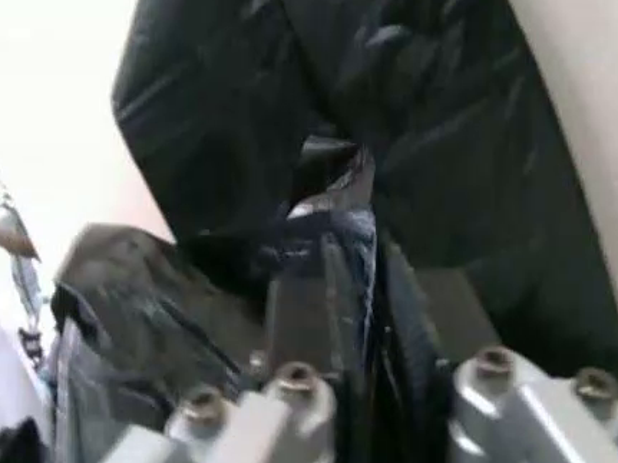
Operator: Is the spot at pixel x=17, y=132 nearer the camera than the spot at pixel x=412, y=36, or is it the reverse?
Robot: The nearer one is the spot at pixel x=412, y=36.
Operator: Is the spot at pixel x=43, y=168 nearer the camera than the spot at pixel x=284, y=159, or is it the reverse?
Robot: The nearer one is the spot at pixel x=284, y=159.
Operator: Is the spot at pixel x=301, y=171 nearer the camera than the spot at pixel x=554, y=231, or is it the reverse?
Robot: The nearer one is the spot at pixel x=554, y=231.
Operator: Compute the depth of the spot at pixel x=255, y=95 in camera coordinates.
Robot: Estimated at 39.8 cm.
Operator: Please give distance of the spot at pixel x=255, y=95 from the spot at pixel x=554, y=231.
Robot: Looks like 24.1 cm.
